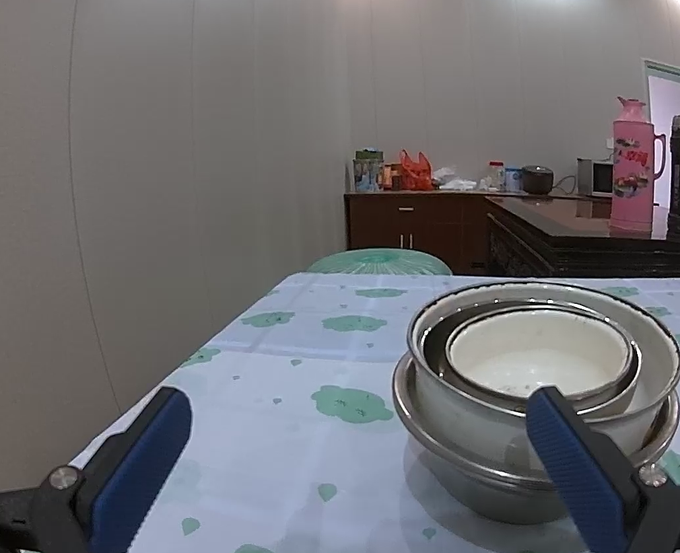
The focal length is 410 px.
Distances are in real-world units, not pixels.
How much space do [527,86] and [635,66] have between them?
106.5 cm

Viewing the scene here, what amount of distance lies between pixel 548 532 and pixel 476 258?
2613mm

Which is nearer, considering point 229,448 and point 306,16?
point 229,448

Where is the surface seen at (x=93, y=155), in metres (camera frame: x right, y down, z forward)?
(-0.402, -0.194, 0.547)

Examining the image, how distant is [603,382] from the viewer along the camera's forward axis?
170 millimetres

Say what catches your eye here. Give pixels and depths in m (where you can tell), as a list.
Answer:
- smaller metal bowl (501, 385)
- small cream bowl (541, 359): 0.217 m

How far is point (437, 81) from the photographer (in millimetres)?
2695

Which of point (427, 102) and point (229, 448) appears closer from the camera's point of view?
point (229, 448)

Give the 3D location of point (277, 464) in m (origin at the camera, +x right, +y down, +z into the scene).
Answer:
(-0.042, 0.124, 0.244)

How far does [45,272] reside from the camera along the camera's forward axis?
466 mm

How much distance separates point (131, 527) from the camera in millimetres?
66

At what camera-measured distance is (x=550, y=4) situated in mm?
2340

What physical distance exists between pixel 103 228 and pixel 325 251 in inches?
61.68

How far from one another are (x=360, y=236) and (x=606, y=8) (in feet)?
9.357

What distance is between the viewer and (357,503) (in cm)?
20.9

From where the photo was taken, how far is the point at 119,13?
53.4 centimetres

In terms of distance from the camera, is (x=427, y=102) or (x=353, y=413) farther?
(x=427, y=102)

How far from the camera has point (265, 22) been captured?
1199mm
